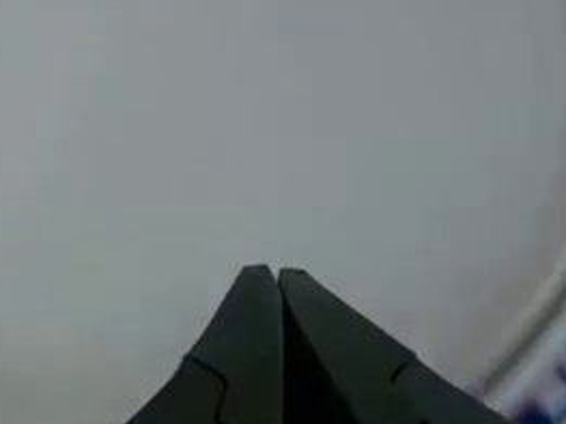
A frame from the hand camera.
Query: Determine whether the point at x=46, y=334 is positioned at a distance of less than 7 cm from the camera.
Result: Nope.
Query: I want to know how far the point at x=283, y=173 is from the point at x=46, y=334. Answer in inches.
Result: 2.5 in.
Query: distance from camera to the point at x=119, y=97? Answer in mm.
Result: 169 mm.
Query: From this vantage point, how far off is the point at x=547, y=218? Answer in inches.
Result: 5.3 in.
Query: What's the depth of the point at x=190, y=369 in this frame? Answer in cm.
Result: 7.3 cm.
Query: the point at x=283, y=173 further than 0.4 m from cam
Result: Nope.
